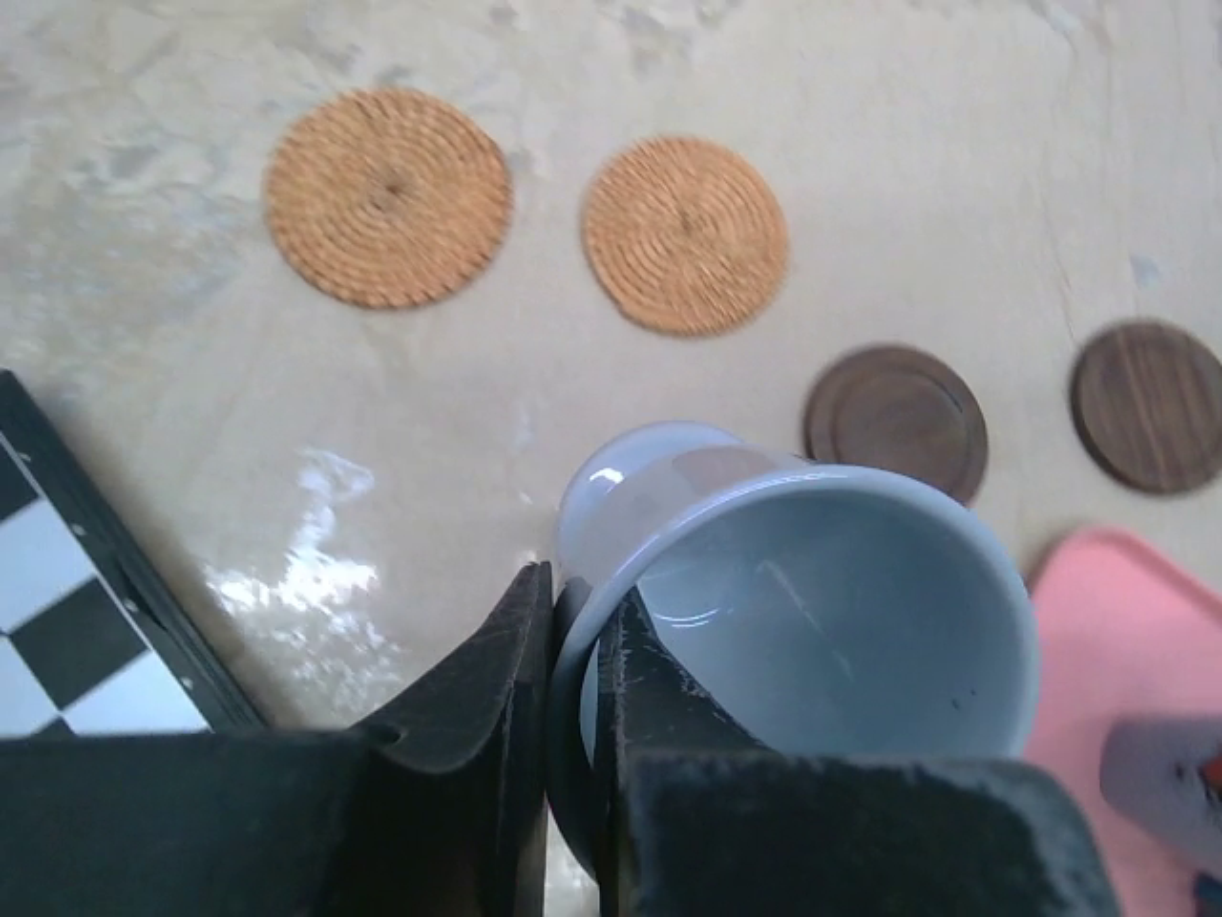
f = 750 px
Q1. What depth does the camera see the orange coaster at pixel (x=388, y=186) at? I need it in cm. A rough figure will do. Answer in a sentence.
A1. The distance between the lens and the orange coaster at pixel (x=388, y=186) is 33 centimeters.

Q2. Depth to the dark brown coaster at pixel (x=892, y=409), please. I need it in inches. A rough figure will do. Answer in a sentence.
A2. The camera is separated from the dark brown coaster at pixel (x=892, y=409) by 14 inches.

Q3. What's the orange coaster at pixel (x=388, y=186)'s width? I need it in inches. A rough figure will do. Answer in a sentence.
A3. The breadth of the orange coaster at pixel (x=388, y=186) is about 4 inches.

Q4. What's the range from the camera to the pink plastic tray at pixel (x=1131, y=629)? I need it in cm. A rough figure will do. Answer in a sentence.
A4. The pink plastic tray at pixel (x=1131, y=629) appears at a camera distance of 35 centimeters.

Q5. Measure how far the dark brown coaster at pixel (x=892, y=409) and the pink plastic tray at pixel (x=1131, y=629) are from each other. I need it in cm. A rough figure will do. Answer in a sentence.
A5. distance from the dark brown coaster at pixel (x=892, y=409) to the pink plastic tray at pixel (x=1131, y=629) is roughly 15 centimeters

